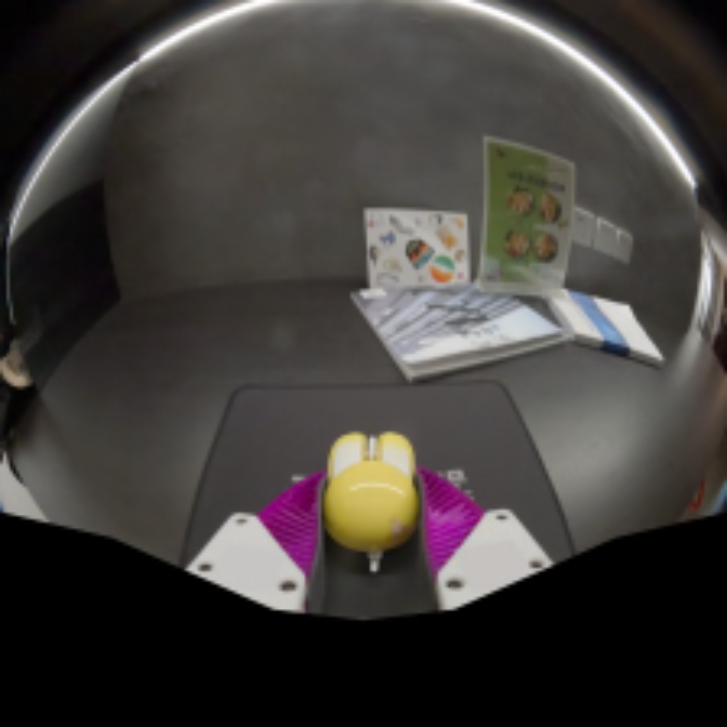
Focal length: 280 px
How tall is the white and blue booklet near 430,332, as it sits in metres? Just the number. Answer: 0.025
